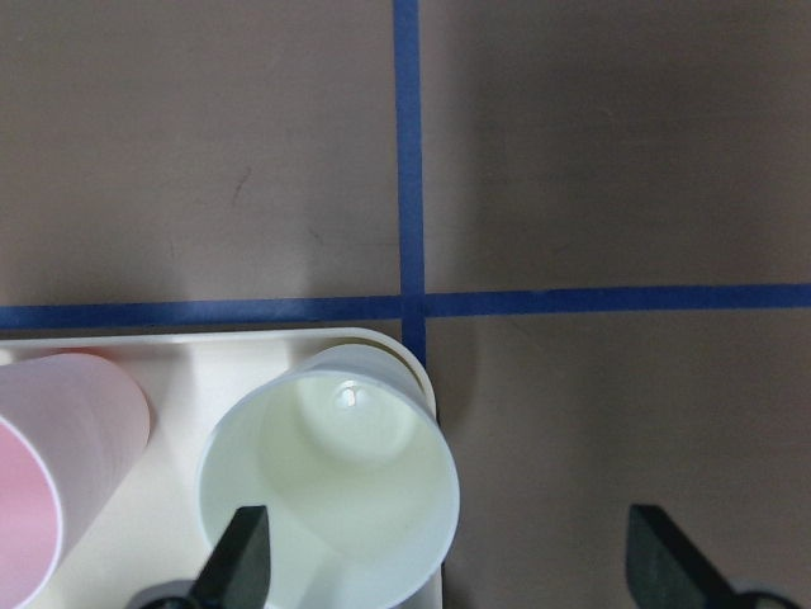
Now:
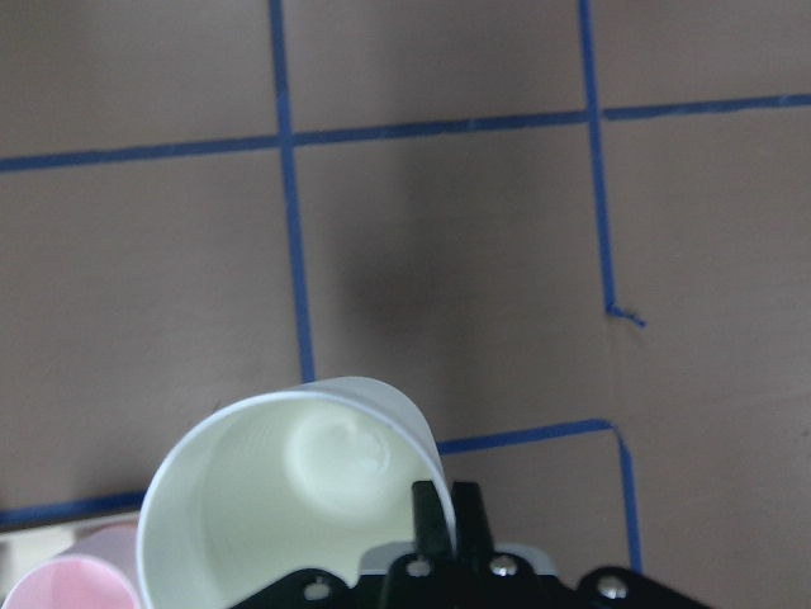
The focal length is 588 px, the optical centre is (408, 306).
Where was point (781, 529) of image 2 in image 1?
out of view
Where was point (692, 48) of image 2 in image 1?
out of view
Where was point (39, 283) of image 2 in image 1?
out of view
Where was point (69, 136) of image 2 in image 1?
out of view
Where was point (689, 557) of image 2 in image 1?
out of view
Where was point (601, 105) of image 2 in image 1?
out of view
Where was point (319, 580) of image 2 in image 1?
on the gripper
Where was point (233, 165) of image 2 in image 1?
out of view
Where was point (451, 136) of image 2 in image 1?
out of view
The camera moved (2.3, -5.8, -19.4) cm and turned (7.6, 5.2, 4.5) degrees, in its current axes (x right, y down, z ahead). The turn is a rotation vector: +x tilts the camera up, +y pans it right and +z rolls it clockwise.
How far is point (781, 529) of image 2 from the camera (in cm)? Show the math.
In image 1: out of view, so can't triangulate
Depth by eye: about 46.9 cm
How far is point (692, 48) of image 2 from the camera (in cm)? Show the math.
In image 1: out of view, so can't triangulate
Depth by eye: about 44.9 cm
